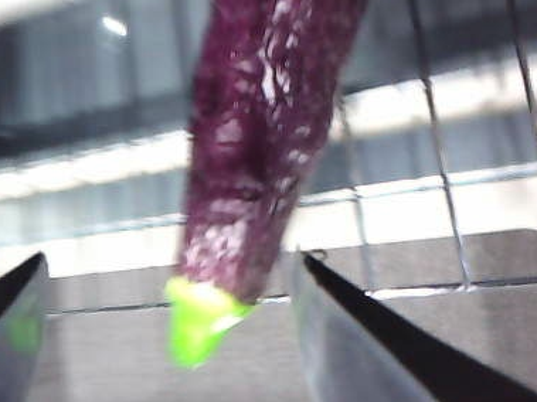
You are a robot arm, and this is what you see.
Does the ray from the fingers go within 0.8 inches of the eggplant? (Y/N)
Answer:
N
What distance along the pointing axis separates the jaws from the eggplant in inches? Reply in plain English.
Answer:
Roughly 1.0 inches ahead of the tips.
